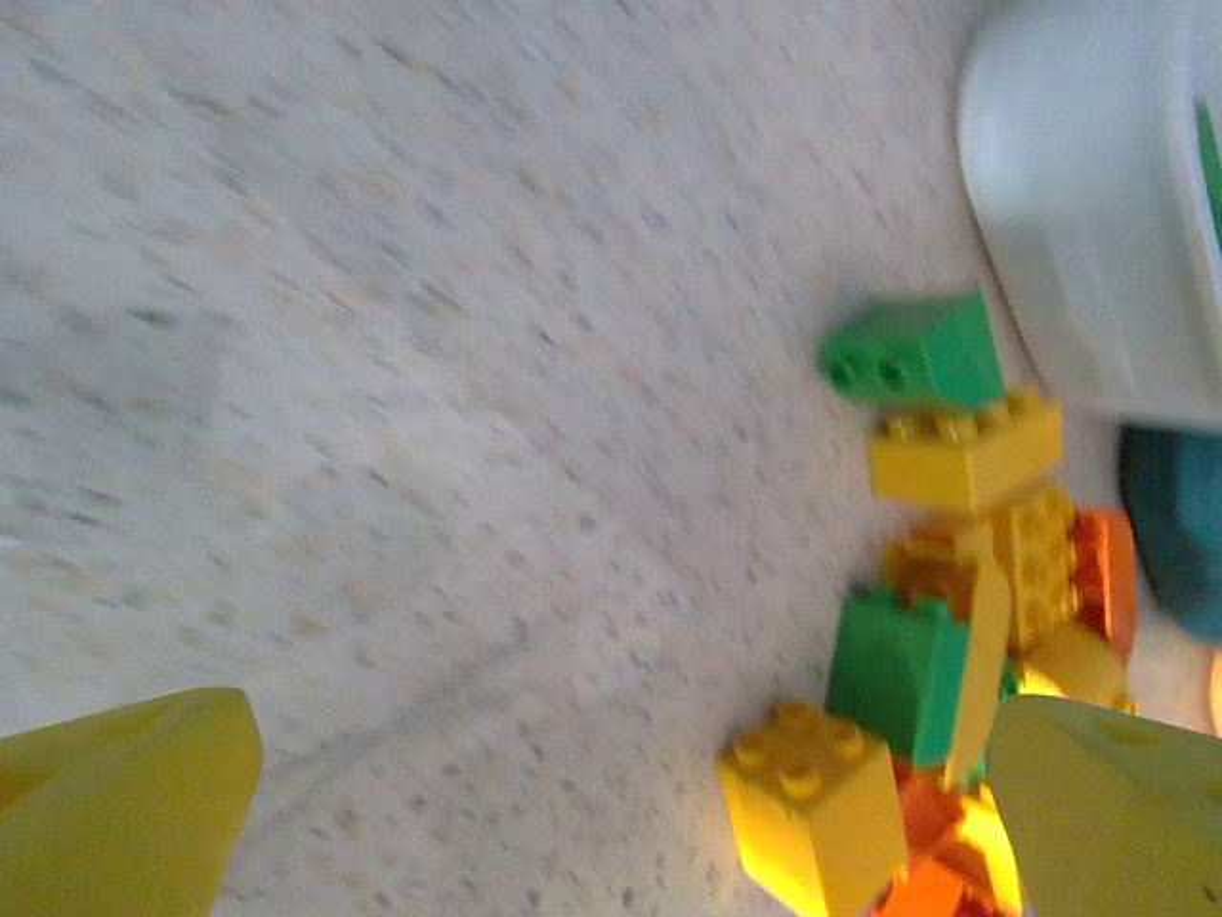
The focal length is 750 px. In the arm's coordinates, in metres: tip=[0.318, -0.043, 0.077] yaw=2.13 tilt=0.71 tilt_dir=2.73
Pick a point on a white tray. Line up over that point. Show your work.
White tray: pixel (1098, 213)
Spot straight below the gripper: (427, 604)
Offset right in the image: about 0.168 m
Offset up in the image: about 0.089 m
Image right, in the arm's axes = (cos(yaw), sin(yaw)) = (cos(2.13), sin(2.13)) = (-0.531, 0.848)
Image up, in the arm's axes = (-sin(yaw), cos(yaw)) = (-0.848, -0.531)
Move = offset right * image right + offset up * image up = 0.168 * (-0.531, 0.848) + 0.089 * (-0.848, -0.531) = (-0.165, 0.095) m
New position = tip + move = (0.318, -0.043) + (-0.165, 0.095) = (0.153, 0.052) m
Length of the move = sqrt((-0.165)^2 + 0.095^2) = 0.190 m
Lined up already (within 0.02 m)? 0.190 >= 0.02, so no
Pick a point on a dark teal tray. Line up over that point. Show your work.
Dark teal tray: pixel (1175, 554)
Spot straight below the gripper: (427, 604)
Offset right in the image: about 0.304 m
Offset up in the image: about -0.025 m (measured in the arm's xy plane; from this camera angle, the point appears above the landing spot)
Image right, in the arm's axes = (cos(yaw), sin(yaw)) = (cos(2.13), sin(2.13)) = (-0.531, 0.848)
Image up, in the arm's axes = (-sin(yaw), cos(yaw)) = (-0.848, -0.531)
Move = offset right * image right + offset up * image up = 0.304 * (-0.531, 0.848) + (-0.025) * (-0.848, -0.531) = (-0.140, 0.271) m
New position = tip + move = (0.318, -0.043) + (-0.140, 0.271) = (0.178, 0.228) m
Length of the move = sqrt((-0.140)^2 + 0.271^2) = 0.305 m
Lined up already (within 0.02 m)? 0.305 >= 0.02, so no
